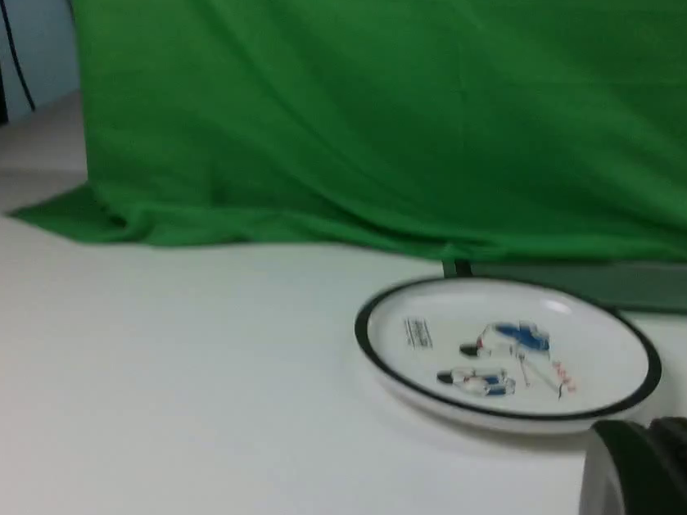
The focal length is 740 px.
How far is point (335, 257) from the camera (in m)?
0.63
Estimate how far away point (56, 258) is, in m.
0.60
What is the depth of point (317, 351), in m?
0.49
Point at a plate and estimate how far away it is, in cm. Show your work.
Location: (502, 353)
Endpoints: (356, 337), (660, 374)
Size in pixels = √((660 − 356)² + (374 − 337)²) = 306 px
True size ≈ 18.2 cm
Distance = focal length × true size ÷ size in pixels = 740 × 18.2 ÷ 306 = 44.0 cm
